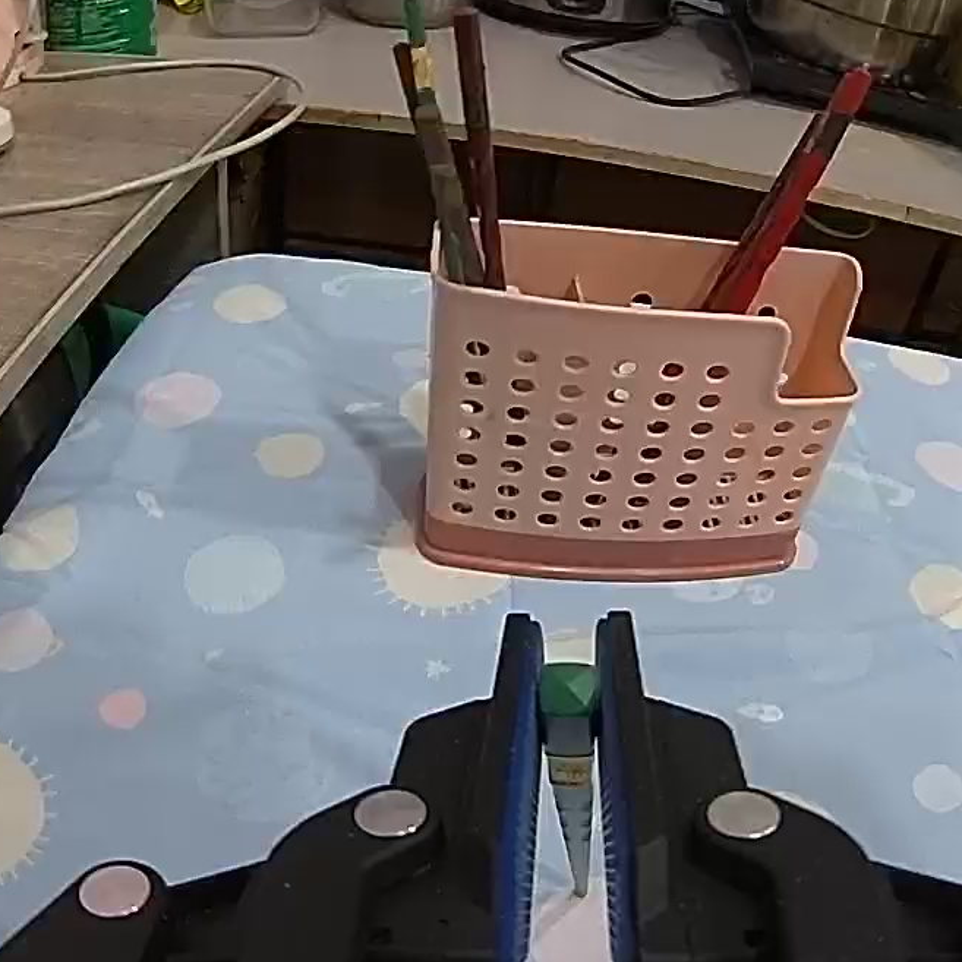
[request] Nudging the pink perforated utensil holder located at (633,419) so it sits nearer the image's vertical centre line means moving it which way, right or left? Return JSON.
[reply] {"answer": "left"}
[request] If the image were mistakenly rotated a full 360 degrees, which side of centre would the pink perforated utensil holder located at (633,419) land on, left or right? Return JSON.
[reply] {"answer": "right"}
